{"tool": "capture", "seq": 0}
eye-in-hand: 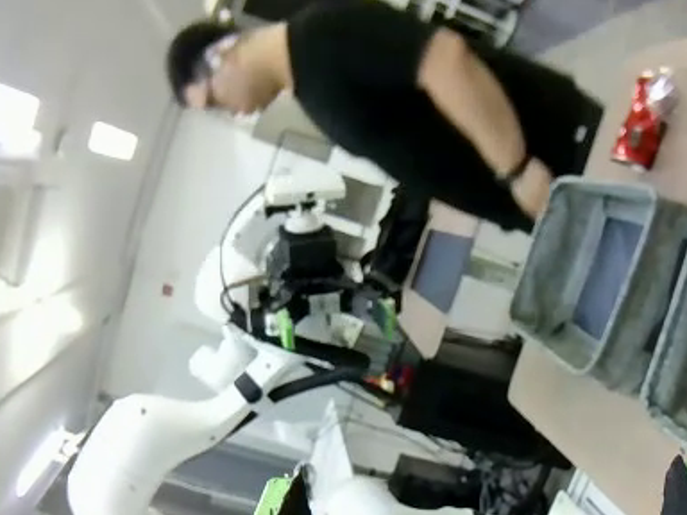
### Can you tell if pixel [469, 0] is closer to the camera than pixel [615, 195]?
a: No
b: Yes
a

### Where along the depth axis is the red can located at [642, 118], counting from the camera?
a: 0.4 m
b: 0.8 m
b

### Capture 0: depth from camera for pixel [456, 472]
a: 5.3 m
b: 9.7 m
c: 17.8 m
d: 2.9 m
d

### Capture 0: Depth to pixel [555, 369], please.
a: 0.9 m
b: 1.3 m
a

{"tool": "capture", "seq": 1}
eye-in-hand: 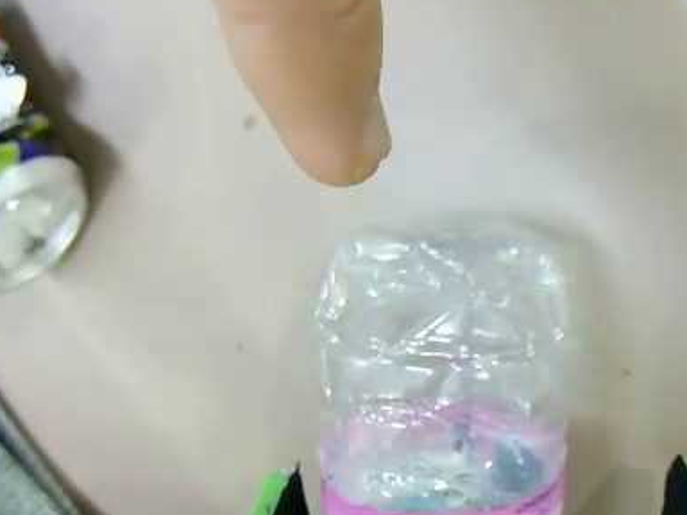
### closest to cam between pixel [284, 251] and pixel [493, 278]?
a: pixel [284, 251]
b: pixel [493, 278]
b

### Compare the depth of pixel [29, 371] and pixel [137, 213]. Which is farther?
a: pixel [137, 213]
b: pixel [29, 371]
b

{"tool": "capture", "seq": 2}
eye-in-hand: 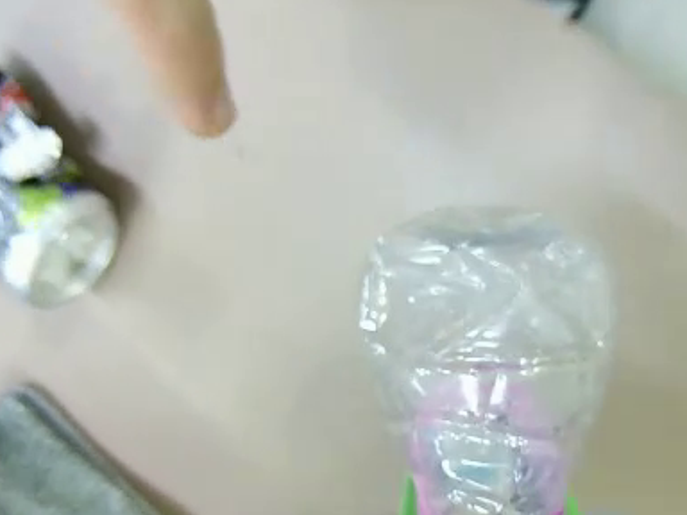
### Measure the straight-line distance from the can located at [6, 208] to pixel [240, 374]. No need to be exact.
0.1 m

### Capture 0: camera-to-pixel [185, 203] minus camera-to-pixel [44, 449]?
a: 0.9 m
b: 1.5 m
b

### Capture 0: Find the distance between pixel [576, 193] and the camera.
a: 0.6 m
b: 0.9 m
b

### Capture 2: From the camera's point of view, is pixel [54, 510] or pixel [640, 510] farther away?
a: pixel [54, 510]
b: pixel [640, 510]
a

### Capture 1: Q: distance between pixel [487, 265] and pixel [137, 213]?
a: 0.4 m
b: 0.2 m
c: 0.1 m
c

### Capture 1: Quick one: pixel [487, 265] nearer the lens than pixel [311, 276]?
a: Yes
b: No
a

